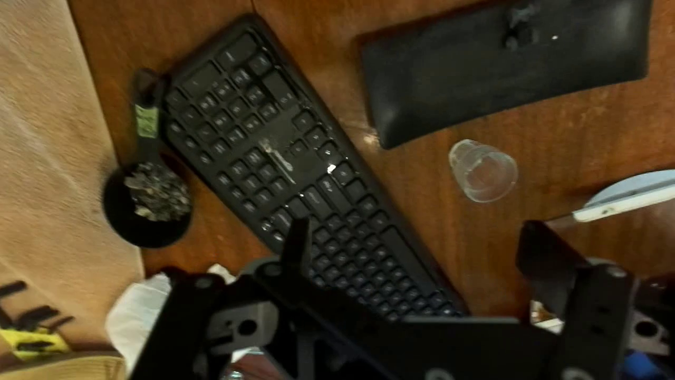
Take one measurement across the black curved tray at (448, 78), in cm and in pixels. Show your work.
True size: about 26.3 cm
Edge pixels: (365, 97), (649, 17)
Size in pixels = sqrt((649 - 365)^2 + (97 - 17)^2) = 295 px
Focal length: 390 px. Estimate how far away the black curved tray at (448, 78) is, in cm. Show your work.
Depth = focal length * true size / size in pixels = 390 * 26.3 / 295 = 34.8 cm
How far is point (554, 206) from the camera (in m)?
0.448
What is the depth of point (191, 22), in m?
0.335
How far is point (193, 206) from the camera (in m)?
0.379
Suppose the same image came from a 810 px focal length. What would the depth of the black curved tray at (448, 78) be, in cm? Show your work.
Depth = focal length * true size / size in pixels = 810 * 26.3 / 295 = 72.2 cm
